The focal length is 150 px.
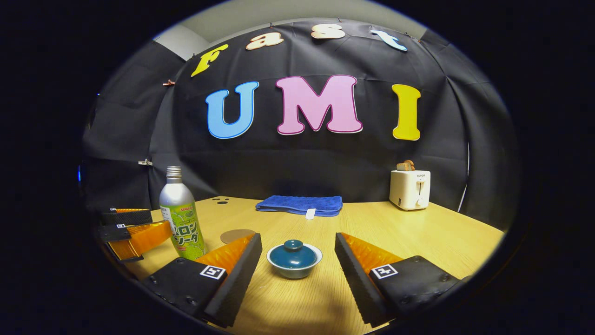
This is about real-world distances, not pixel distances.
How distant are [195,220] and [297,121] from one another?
585mm

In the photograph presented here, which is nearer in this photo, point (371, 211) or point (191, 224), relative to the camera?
point (191, 224)

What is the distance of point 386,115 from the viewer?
547 millimetres

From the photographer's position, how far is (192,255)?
15.5 centimetres

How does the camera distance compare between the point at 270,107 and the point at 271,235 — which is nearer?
the point at 271,235

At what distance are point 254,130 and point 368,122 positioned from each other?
0.53 metres

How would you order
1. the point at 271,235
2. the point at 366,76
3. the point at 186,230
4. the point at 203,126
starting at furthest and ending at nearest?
the point at 203,126, the point at 366,76, the point at 271,235, the point at 186,230

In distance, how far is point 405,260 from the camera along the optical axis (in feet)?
0.20

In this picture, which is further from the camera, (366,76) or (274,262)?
(366,76)

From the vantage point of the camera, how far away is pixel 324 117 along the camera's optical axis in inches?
23.93

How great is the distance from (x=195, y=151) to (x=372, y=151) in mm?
961

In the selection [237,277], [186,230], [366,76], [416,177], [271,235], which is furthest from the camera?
[366,76]

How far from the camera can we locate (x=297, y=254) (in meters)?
0.18

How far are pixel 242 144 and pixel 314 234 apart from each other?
0.57 meters

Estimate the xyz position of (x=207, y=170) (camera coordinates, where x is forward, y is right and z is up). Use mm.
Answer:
(763, -538, 6)

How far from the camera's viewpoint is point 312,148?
65.7cm

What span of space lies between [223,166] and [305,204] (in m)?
0.50

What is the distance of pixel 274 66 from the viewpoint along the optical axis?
0.57 m

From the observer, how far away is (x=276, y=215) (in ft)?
1.81

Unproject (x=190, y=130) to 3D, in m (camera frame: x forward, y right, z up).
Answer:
(0.698, -0.654, 0.278)

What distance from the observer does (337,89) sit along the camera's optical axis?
0.56 metres

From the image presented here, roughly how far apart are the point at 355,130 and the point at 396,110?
24.2cm

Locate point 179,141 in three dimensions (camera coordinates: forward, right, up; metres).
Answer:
(0.727, -0.784, 0.222)
